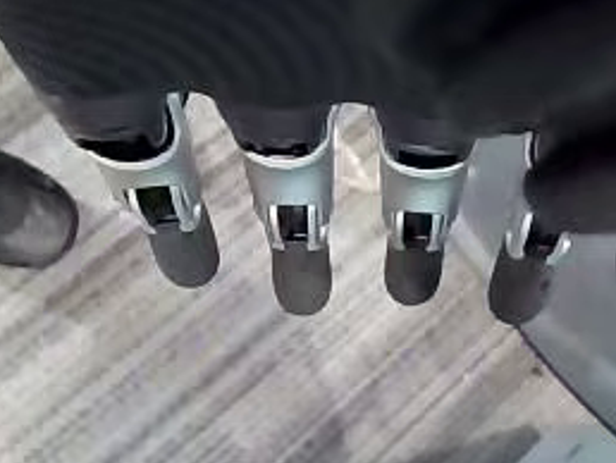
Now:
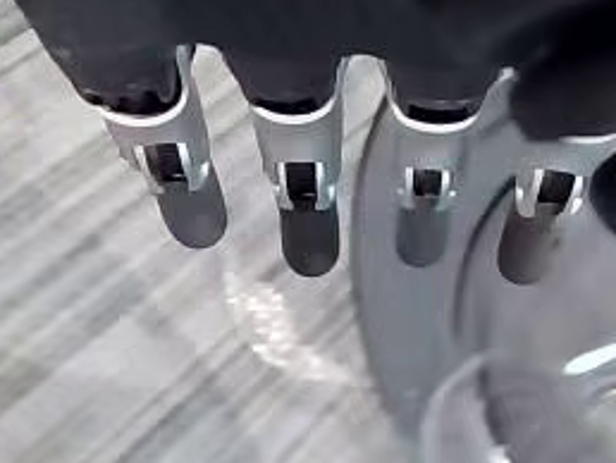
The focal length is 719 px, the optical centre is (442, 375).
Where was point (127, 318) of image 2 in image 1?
hidden
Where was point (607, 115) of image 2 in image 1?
on the gripper
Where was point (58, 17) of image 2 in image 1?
on the gripper
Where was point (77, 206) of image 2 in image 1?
out of view
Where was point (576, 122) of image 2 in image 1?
on the gripper
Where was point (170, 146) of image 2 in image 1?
on the gripper
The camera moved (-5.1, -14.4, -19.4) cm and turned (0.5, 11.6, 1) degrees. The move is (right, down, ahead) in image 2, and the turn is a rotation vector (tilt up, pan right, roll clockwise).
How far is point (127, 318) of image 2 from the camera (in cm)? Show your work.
Same point in image 1: hidden, so can't triangulate
Depth ≈ 65.3 cm
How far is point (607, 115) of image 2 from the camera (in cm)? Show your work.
Same point in image 1: it moves with the camera, so can't triangulate
Depth ≈ 6.5 cm
